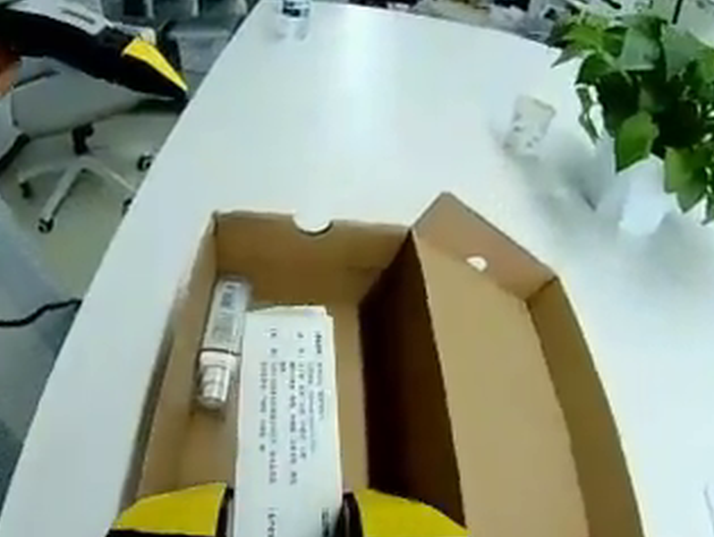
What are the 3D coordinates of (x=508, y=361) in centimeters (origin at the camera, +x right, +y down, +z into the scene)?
(11.6, 6.9, 34.6)

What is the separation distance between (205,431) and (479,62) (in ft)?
3.769

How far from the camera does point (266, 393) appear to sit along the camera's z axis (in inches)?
4.86

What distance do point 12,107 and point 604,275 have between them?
176.6 cm

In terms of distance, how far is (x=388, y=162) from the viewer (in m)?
0.628

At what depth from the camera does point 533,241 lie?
1.816ft

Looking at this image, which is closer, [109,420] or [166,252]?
[109,420]

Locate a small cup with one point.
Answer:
(524,121)

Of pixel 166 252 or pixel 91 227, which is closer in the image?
pixel 166 252

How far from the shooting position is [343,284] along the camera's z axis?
1.315 ft

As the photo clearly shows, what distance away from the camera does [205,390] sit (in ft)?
1.013

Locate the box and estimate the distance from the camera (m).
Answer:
(291,277), 0.393 m

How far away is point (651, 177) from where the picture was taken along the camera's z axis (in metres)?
0.554

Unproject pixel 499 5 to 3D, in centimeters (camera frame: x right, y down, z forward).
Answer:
(182.3, -313.0, 499.3)

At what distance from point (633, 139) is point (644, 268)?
0.615 feet

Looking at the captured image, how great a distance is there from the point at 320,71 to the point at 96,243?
1071mm

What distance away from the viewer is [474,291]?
374 mm

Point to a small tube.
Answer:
(221, 341)

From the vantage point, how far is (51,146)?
1785 mm

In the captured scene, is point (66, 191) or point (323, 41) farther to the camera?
point (66, 191)
